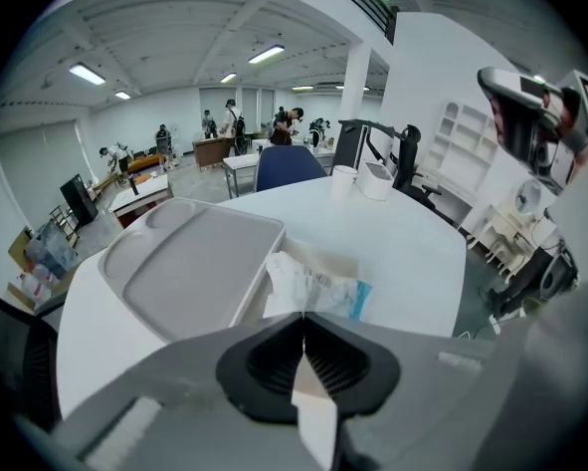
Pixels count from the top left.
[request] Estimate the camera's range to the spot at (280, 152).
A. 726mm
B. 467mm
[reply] A
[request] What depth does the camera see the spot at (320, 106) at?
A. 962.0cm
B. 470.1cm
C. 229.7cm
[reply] B
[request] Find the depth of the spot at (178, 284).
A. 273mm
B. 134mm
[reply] B
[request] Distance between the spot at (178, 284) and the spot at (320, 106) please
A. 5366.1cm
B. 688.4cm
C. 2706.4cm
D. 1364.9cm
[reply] B
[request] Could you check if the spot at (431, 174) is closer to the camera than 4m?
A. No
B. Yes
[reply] B
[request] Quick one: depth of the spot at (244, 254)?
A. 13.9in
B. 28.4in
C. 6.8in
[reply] C
